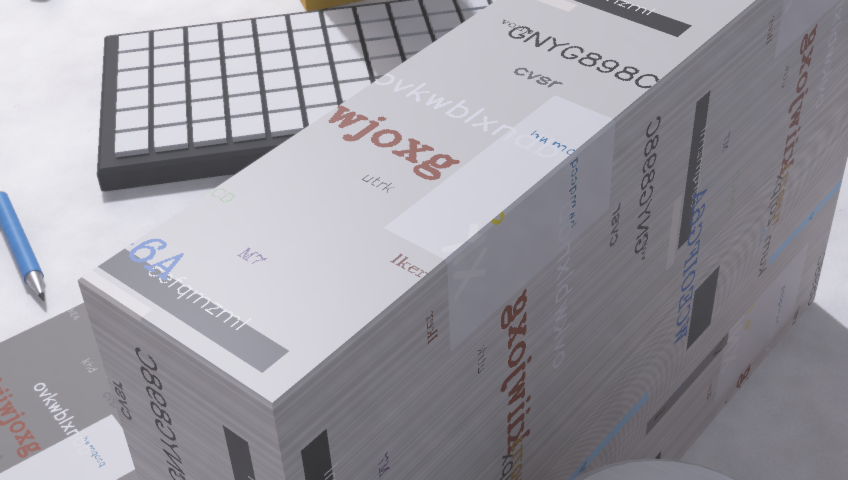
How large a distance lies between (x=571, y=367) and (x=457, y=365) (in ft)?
0.209

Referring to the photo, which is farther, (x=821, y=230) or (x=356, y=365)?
(x=821, y=230)

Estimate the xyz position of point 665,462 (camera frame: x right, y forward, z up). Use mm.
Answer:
(63, 314, -58)

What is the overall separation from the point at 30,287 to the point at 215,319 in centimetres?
32.6

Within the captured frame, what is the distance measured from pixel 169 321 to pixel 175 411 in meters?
0.025

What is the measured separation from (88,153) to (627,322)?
0.357 metres

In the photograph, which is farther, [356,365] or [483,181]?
[483,181]

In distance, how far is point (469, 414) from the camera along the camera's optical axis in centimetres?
29.4

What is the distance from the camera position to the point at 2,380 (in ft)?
1.555

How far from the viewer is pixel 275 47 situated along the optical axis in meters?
0.655

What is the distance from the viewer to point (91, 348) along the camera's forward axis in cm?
48.5

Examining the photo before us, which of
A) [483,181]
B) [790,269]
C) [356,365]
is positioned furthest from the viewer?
[790,269]

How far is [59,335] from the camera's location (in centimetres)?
49.2

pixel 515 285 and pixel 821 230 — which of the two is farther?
pixel 821 230

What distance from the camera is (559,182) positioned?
0.281 metres

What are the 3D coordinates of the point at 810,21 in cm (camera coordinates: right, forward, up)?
(11.8, 37.1, 6.7)

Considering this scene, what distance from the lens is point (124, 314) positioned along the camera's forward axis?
24.9cm

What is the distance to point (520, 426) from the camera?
32.1 centimetres

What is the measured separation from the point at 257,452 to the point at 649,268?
14.9 cm

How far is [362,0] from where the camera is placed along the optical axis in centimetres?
72.3

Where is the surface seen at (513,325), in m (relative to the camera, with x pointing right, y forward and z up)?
(0.022, 0.293, -0.021)

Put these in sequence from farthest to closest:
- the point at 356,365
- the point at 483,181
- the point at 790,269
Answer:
1. the point at 790,269
2. the point at 483,181
3. the point at 356,365

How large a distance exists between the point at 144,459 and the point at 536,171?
115mm
